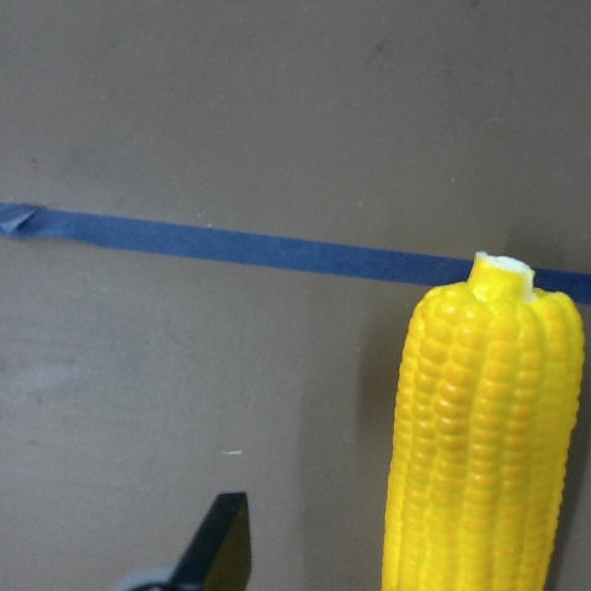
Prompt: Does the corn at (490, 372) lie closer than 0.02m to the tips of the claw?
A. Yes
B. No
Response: B

